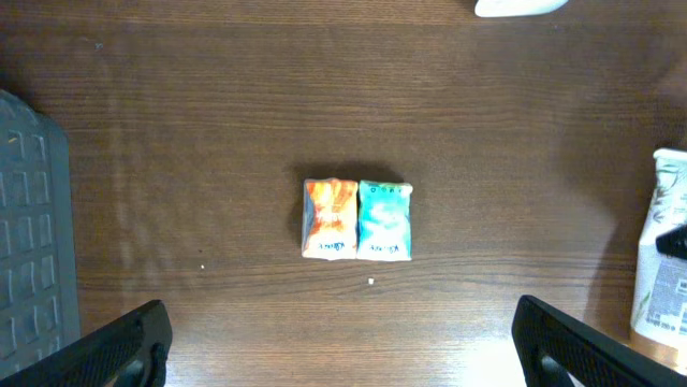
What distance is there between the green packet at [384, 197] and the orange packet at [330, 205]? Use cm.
5.2 centimetres
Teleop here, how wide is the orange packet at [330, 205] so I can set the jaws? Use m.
0.050 metres
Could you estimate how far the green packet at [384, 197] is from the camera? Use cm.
32.5 centimetres
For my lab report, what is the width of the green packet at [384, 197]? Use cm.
4.7 centimetres
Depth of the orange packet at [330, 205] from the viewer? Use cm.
32.7 centimetres
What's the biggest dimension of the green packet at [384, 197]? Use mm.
73 millimetres
